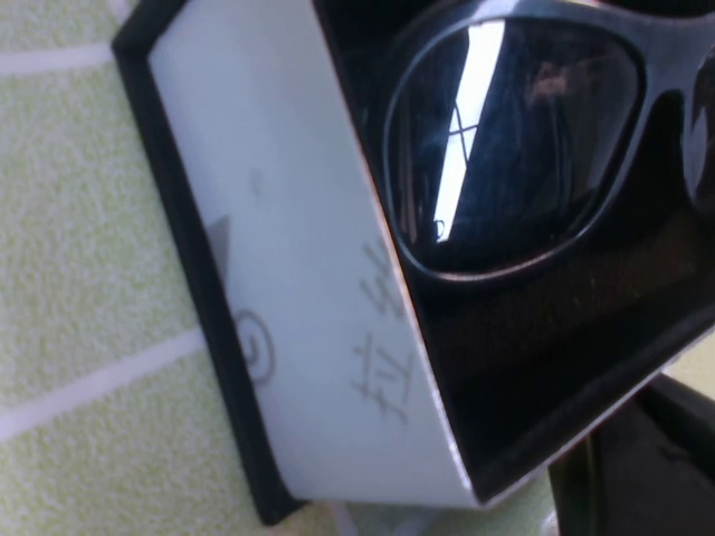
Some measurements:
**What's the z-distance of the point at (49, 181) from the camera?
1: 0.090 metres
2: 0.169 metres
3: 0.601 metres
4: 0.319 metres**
1

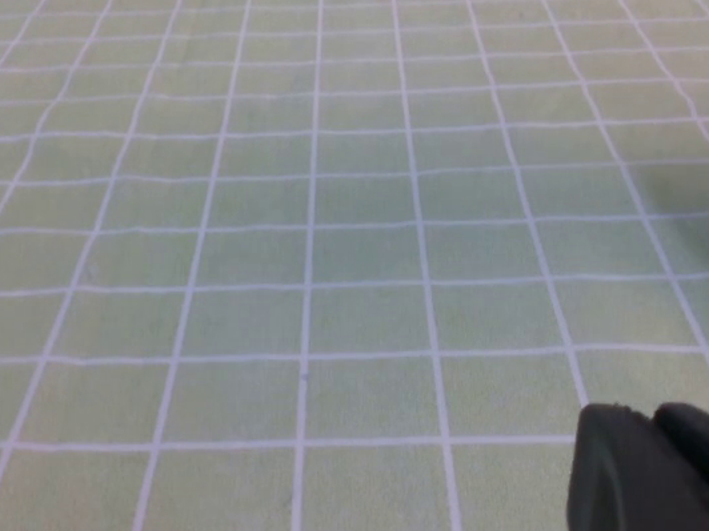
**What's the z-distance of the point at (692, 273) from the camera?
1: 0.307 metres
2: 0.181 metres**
1

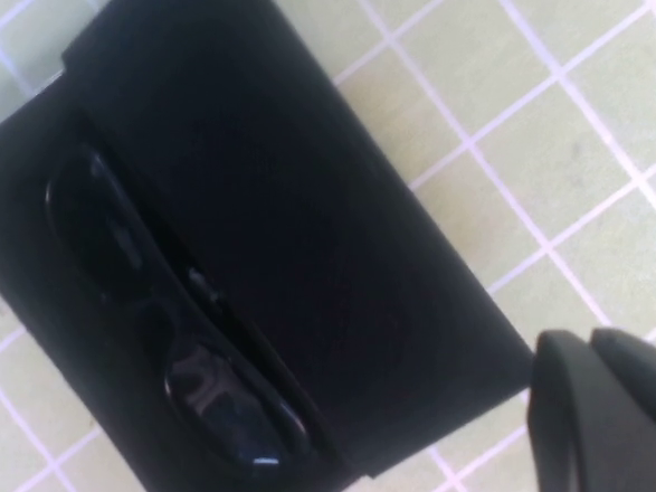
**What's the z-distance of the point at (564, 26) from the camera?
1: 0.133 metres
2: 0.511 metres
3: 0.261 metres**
3

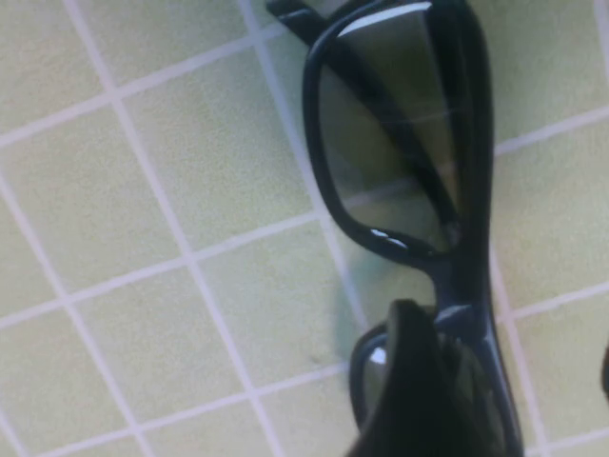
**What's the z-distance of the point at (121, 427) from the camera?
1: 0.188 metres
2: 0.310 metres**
1

